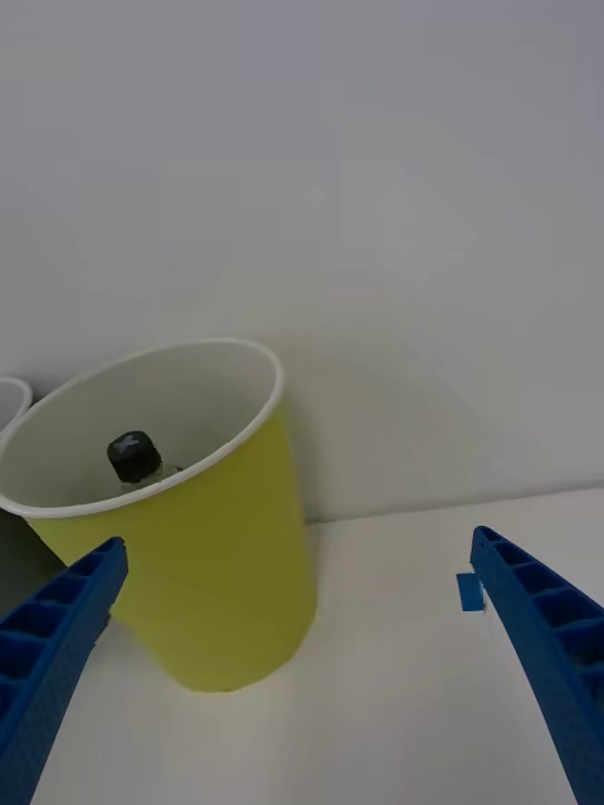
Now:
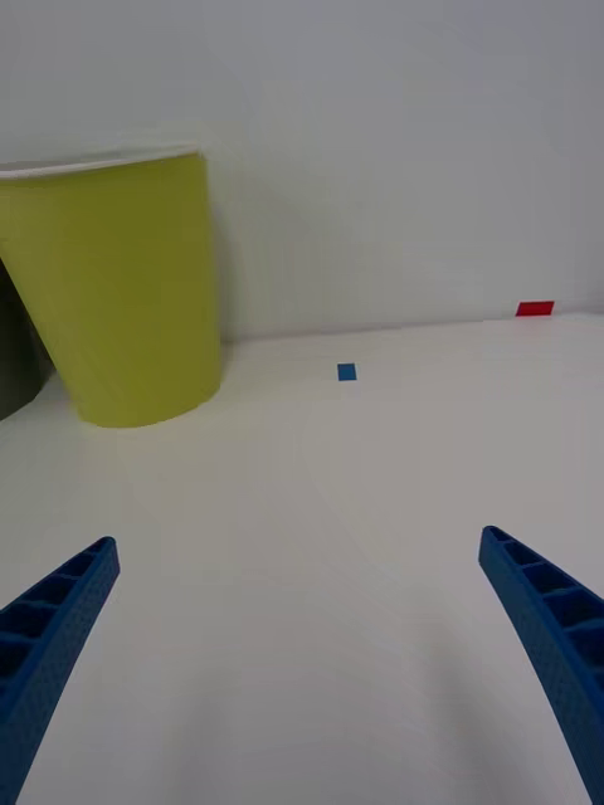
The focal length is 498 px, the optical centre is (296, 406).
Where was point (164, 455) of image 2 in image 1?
[260, 763]
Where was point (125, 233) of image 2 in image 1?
[193, 538]
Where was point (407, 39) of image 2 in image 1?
[535, 191]
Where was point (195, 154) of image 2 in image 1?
[272, 413]
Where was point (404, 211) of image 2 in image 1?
[533, 378]
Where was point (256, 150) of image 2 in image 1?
[340, 332]
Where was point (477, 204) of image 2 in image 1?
out of view
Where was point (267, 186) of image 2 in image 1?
[356, 368]
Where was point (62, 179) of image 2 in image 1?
[108, 513]
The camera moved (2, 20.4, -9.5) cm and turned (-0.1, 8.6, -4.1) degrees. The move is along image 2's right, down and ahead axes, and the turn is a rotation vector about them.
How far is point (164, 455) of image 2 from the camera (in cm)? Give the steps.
Same point in image 1: (260, 763)
Lens distortion: too large to triangulate
Depth by eye ≈ 43.1 cm
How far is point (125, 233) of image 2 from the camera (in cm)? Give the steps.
Same point in image 1: (193, 538)
Lens distortion: small
Corrected for the turn = (193, 538) rotated by (0.1, -8.6, 4.1) degrees = (102, 532)
Shift in y = 532 - 233 = 299 px
Pixels from centre = 532 - 406 = 126 px
Depth = (focal length * move down - pixels from centre * move ahead) / shift = (498 * 20.4 - 126 * (-9.5)) / 299 = (10159.2 - (-1197)) / 299 = 11356.2 / 299 = 38.0 cm
